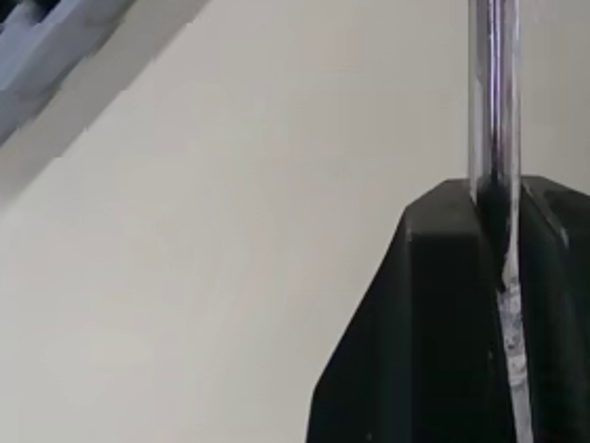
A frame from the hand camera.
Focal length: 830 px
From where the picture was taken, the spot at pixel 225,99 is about 18.5 cm away.
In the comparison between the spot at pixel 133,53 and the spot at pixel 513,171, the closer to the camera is the spot at pixel 513,171.
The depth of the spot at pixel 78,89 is 20.3 cm.
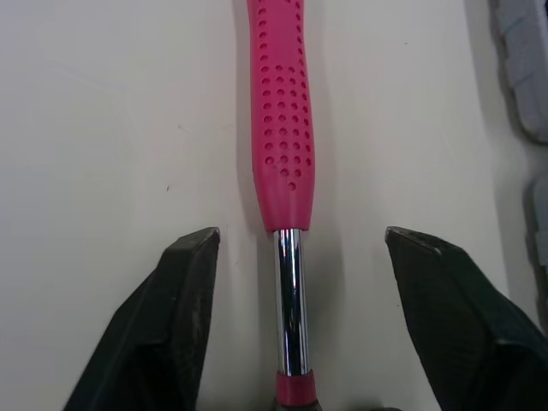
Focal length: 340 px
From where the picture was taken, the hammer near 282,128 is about 11.0 cm away.
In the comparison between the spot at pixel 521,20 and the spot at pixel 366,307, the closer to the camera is the spot at pixel 366,307.
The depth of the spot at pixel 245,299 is 10.8 cm.
